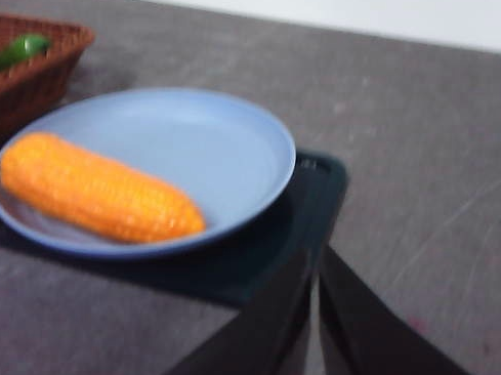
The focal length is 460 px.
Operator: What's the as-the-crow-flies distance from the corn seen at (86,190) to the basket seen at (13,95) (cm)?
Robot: 15 centimeters.
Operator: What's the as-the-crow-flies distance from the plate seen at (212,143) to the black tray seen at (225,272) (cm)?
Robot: 13 centimeters.
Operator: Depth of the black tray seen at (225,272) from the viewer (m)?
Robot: 0.27 meters.
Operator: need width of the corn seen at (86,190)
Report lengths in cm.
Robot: 4 centimeters.
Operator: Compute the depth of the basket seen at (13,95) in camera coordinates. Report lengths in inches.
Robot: 14 inches.
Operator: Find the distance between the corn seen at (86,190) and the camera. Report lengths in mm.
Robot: 262 millimeters.
